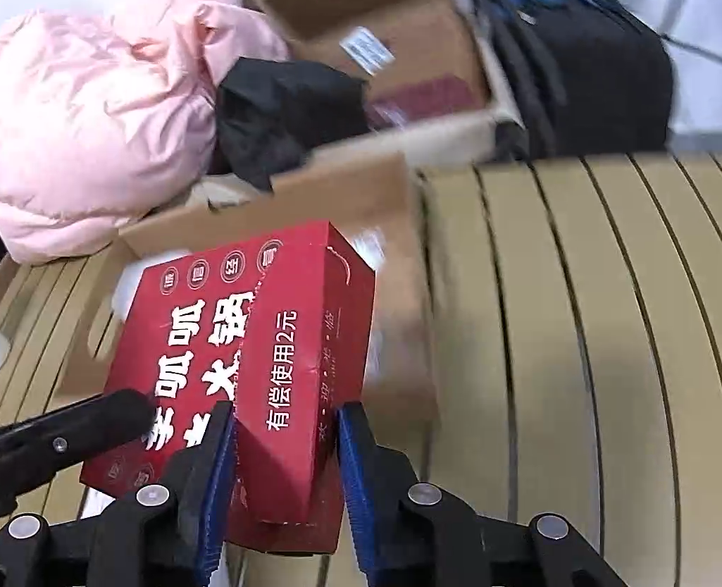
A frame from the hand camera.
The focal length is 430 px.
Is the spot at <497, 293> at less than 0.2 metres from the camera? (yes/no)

no

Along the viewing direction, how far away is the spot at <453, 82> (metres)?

0.500 metres

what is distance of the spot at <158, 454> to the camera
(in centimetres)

12.7 centimetres

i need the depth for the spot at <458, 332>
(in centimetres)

31.8 centimetres

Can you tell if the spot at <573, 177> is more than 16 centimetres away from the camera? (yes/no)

yes

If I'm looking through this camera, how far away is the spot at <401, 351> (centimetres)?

31.6 centimetres

